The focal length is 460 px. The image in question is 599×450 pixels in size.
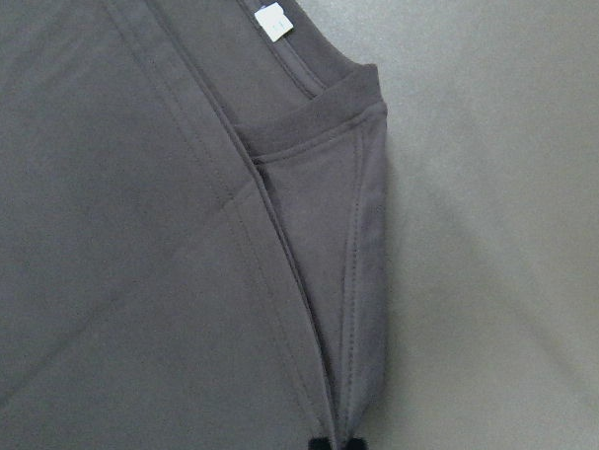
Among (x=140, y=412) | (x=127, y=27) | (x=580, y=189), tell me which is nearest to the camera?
(x=580, y=189)

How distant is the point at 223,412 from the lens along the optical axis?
0.702 feet

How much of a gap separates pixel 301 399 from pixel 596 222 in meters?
0.151

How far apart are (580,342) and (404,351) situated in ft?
0.244

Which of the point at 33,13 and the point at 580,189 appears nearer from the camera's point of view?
the point at 580,189

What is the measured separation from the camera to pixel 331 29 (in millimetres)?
224

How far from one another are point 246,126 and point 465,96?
0.105 meters

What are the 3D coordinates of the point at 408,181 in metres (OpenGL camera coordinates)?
(0.051, 0.021, -0.213)

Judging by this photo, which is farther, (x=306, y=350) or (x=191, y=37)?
(x=191, y=37)

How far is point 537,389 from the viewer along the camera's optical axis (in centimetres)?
19.7

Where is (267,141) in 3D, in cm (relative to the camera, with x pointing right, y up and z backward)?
(-1.5, 4.1, -22.3)

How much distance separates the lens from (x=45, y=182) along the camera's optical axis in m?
0.258

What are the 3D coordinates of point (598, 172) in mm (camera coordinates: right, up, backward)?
(131, 23, -200)

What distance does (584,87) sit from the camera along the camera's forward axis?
20.3 centimetres

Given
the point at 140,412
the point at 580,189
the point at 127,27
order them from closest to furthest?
the point at 580,189 → the point at 140,412 → the point at 127,27

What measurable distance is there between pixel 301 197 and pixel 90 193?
0.398ft

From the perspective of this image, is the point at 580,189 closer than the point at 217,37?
Yes

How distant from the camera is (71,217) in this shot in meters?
0.252

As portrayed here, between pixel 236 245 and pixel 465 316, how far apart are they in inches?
4.37

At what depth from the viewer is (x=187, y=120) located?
9.37 inches

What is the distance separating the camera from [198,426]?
0.709ft

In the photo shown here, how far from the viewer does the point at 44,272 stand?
0.814 feet

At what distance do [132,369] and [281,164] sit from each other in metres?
0.126
